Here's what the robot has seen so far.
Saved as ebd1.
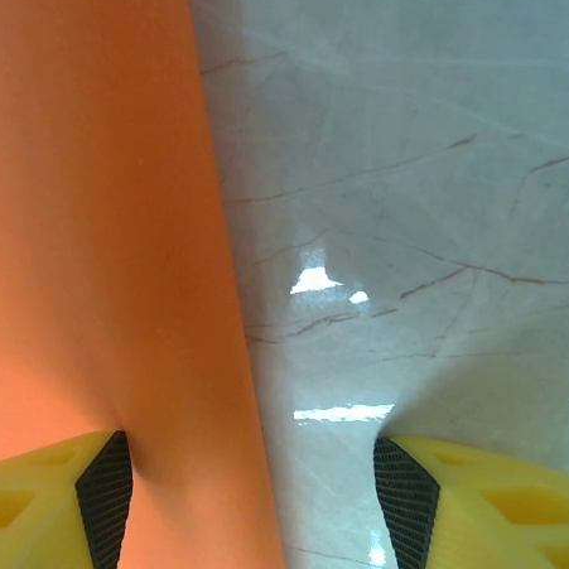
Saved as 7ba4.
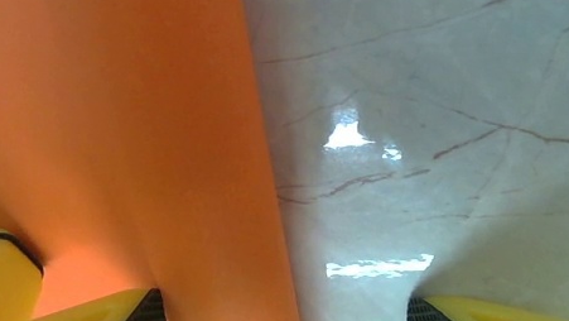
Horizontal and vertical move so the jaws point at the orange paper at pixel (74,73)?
Go 3.4 cm left and 4.6 cm up.
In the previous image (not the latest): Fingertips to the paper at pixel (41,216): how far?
That's about 5.7 cm.
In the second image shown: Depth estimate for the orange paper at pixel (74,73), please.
Its depth is about 7.6 cm.
